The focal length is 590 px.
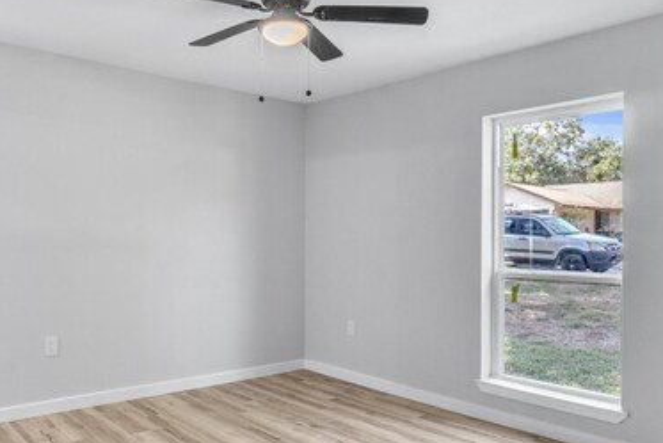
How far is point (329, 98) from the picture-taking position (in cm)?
535

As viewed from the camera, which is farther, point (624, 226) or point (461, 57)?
point (461, 57)

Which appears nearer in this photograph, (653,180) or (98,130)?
(653,180)

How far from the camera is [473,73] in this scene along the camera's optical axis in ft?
14.1

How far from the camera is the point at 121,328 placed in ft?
14.0

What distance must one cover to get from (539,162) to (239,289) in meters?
2.56

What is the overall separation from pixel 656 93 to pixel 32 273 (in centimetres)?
395

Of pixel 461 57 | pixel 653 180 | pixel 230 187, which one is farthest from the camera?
pixel 230 187

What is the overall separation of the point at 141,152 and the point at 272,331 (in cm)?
197

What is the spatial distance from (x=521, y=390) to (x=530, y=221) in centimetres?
111

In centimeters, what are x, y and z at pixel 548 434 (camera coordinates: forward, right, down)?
(380, 134, 134)

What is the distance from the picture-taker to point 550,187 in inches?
159

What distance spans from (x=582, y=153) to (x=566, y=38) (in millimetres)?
714

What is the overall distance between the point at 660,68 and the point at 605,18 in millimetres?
404

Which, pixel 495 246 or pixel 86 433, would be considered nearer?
pixel 86 433

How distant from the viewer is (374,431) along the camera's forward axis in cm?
381

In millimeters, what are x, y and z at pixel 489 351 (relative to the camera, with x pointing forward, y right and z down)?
(4200, 1084, 905)

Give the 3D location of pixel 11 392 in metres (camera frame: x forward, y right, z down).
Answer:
(3.72, -2.12, 1.13)

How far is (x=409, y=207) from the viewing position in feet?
15.4

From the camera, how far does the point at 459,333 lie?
4313 mm

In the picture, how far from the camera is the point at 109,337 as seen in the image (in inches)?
165

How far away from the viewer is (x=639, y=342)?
3.49 m

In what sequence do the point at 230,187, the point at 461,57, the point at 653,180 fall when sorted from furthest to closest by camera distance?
1. the point at 230,187
2. the point at 461,57
3. the point at 653,180
